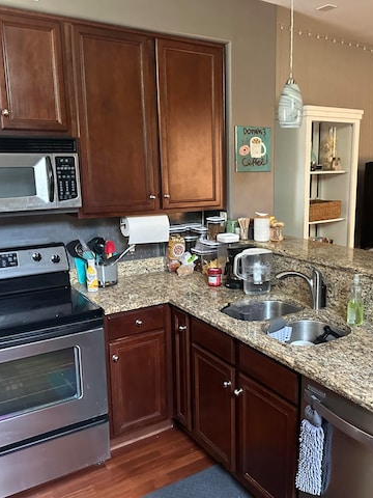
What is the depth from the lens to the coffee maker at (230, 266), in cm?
273.0
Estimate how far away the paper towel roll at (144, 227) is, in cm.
271.5
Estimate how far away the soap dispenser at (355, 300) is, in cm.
209.0
